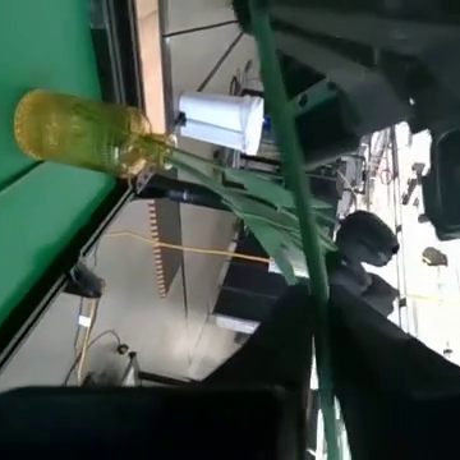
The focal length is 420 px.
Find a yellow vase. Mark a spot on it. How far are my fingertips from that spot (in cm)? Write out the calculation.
Where the fingertips would meet: pixel (320, 303), depth: about 10.9 cm
Yellow vase: pixel (77, 132), depth: about 35.0 cm
Ahead = object depth - fingertip depth = 35.0 - 10.9 = 24.1 cm
Right of the fingertips: about -18.4 cm
Down from the fingertips: about -10.4 cm
Distance = sqrt(ahead^2 + right^2 + down^2) = sqrt(24.1^2 + (-18.4)^2 + (-10.4)^2) = 32.1 cm
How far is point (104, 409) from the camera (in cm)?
3.5
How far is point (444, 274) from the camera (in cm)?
390.1
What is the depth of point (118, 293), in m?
2.777
